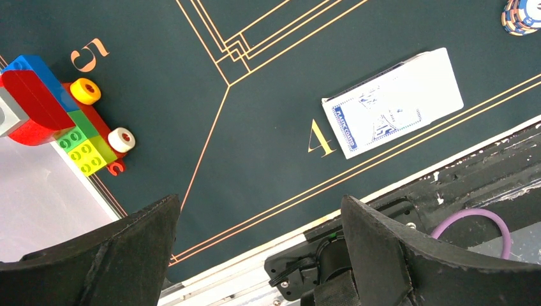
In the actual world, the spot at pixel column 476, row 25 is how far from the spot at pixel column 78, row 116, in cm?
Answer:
41 centimetres.
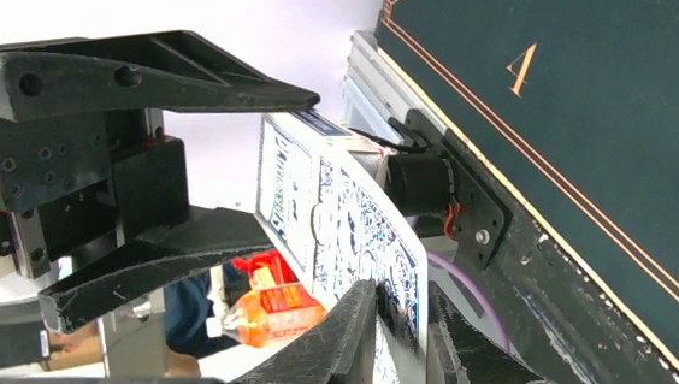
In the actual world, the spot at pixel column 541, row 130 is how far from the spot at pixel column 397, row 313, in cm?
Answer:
32 centimetres.
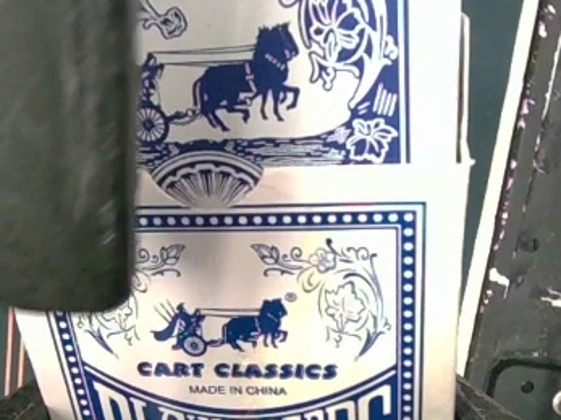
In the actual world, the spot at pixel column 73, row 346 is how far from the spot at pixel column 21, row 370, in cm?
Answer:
25 centimetres.
